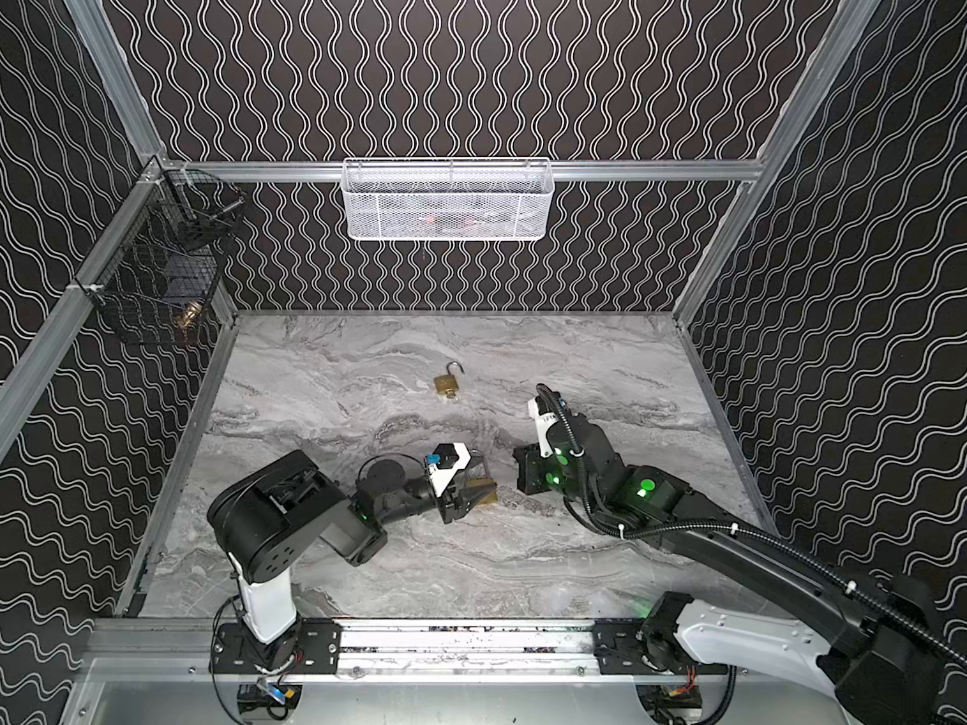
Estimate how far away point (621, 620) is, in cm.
78.6
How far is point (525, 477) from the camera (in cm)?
69.1
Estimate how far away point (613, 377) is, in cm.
110.0
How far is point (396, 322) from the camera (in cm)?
121.2
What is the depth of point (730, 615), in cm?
60.0
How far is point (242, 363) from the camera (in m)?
1.134
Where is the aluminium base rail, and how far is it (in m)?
(375, 656), 0.759 m
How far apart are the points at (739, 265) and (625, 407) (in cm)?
41.0
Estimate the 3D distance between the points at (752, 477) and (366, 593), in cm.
82.2
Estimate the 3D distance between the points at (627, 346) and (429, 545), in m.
0.683
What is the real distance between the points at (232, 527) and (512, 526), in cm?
55.2
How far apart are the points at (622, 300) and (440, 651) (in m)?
0.921
